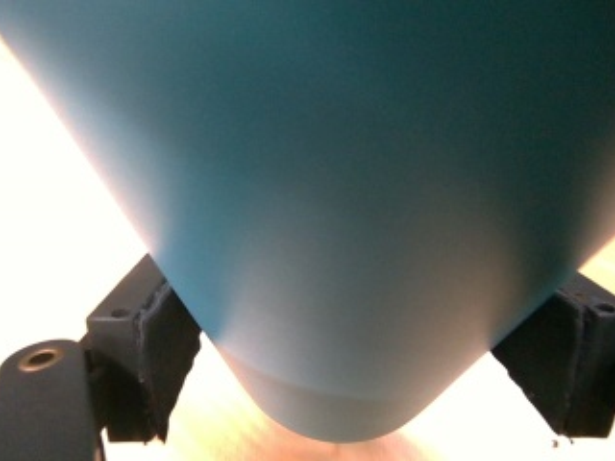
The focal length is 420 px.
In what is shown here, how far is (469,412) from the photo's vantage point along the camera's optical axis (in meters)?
0.152

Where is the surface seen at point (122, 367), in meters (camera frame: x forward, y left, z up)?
(0.068, 0.031, -0.023)

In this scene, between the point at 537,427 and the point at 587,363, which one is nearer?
the point at 587,363

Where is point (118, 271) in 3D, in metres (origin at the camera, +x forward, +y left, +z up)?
(0.196, 0.089, -0.020)

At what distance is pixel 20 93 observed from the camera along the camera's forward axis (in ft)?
0.988

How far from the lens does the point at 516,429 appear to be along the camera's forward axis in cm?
14.8

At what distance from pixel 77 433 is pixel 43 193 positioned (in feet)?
0.734

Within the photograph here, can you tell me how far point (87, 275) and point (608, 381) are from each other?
198mm

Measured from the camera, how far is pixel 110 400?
0.070 m

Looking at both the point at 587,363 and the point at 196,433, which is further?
the point at 196,433

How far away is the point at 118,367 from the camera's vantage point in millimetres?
68

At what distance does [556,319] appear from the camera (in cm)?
7.4

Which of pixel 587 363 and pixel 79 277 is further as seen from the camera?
pixel 79 277

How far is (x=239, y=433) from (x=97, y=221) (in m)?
0.134

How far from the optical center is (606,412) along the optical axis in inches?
2.84

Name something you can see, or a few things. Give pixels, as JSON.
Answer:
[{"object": "cup", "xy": [348, 193]}]

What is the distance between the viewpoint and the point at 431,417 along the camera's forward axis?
0.151m
